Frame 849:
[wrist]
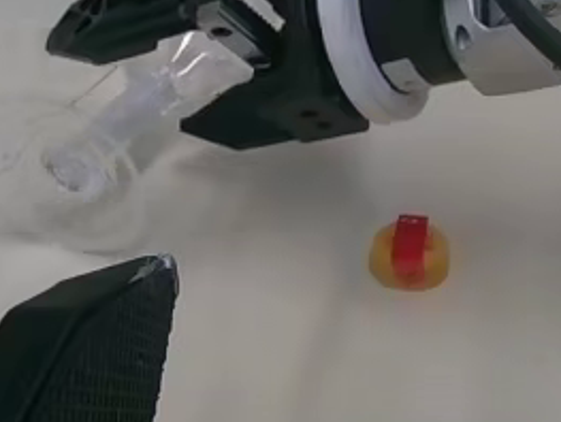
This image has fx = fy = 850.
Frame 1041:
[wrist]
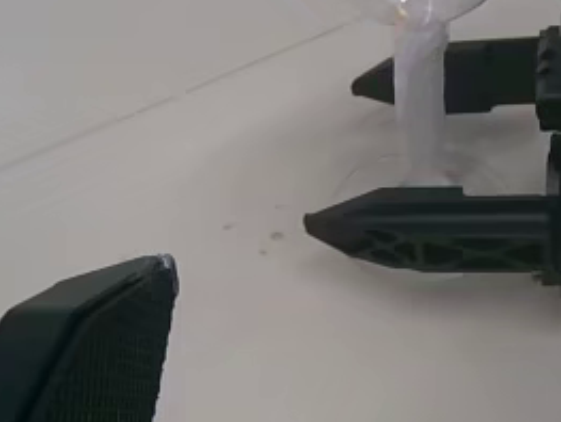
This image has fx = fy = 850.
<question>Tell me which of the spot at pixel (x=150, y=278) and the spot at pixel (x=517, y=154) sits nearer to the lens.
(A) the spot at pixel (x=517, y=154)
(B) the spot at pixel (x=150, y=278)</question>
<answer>B</answer>
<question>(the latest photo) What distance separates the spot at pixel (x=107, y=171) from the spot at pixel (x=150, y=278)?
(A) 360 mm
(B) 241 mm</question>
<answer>B</answer>
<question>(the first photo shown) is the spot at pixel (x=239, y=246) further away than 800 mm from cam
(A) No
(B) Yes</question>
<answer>A</answer>
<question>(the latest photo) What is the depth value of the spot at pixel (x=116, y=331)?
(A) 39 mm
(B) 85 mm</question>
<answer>B</answer>
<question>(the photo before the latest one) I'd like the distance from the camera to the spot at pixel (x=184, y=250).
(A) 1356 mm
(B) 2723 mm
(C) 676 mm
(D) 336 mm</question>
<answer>D</answer>
